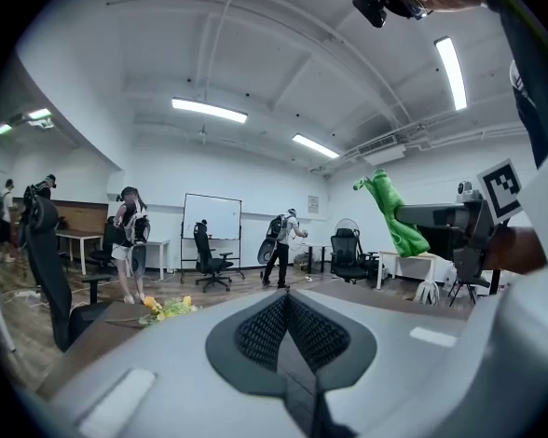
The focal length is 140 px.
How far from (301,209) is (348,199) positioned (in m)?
1.408

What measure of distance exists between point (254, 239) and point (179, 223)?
176.7 centimetres

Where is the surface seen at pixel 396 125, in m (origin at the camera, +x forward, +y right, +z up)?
(1.886, 2.362, 1.876)

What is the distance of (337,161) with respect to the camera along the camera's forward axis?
3338mm

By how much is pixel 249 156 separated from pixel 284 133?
1060 mm

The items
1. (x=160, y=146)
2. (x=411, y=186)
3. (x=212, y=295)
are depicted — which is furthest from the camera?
(x=160, y=146)

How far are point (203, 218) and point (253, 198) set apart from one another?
4.162 feet

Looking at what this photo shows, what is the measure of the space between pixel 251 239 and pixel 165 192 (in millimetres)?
2200

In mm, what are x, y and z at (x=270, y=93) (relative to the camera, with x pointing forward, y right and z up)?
(1935, -89, 2122)

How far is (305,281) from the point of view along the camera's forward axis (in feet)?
8.802

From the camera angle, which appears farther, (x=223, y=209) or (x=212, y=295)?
(x=223, y=209)

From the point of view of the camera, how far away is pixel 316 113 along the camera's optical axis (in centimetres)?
227.7

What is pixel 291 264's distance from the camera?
3867 mm

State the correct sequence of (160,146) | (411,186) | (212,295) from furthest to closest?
(160,146)
(411,186)
(212,295)

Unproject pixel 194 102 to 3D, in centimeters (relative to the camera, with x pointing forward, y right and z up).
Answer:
(150.7, -112.9, 160.6)

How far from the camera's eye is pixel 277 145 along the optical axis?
3290 mm

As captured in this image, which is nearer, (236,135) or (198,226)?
(198,226)

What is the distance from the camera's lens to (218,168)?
3101mm

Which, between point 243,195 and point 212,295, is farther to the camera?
point 243,195

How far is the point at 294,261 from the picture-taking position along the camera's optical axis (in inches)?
150.40

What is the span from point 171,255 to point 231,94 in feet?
10.893

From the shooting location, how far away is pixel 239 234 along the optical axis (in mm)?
3006

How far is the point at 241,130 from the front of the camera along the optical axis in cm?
275.6
